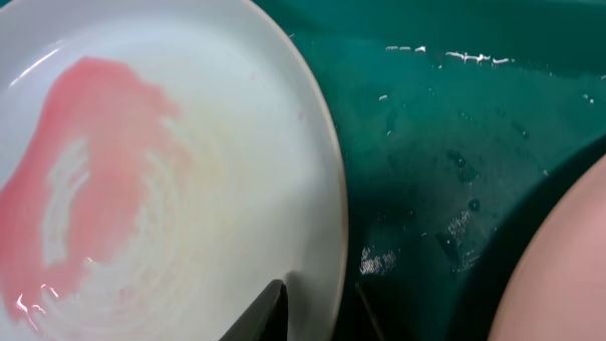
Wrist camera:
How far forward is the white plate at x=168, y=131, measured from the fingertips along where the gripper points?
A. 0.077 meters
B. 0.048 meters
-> B
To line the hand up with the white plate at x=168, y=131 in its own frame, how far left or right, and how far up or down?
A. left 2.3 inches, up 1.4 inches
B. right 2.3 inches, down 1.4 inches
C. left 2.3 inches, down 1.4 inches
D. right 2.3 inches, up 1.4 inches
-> A
